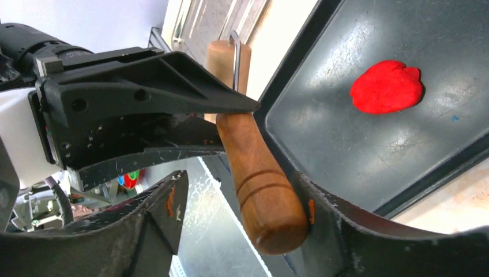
To move the view from the red dough over to the wooden rolling pin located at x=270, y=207, should the frame pan left or right?
1: left
2: right
1: left
Reading the objects left to right like words in a sentence, does the red dough come after or before the wooden rolling pin?
1: before
2: after
2: after
Suppose a depth sensor's output is colored so far things are bright and near things are dark. Which of the wooden rolling pin or the red dough shows up darker?
1: the red dough
2: the wooden rolling pin
2: the wooden rolling pin
If you slide a card upward over the picture from the bottom, which of the wooden rolling pin or the red dough disappears sooner?
1: the wooden rolling pin
2: the red dough
1: the wooden rolling pin
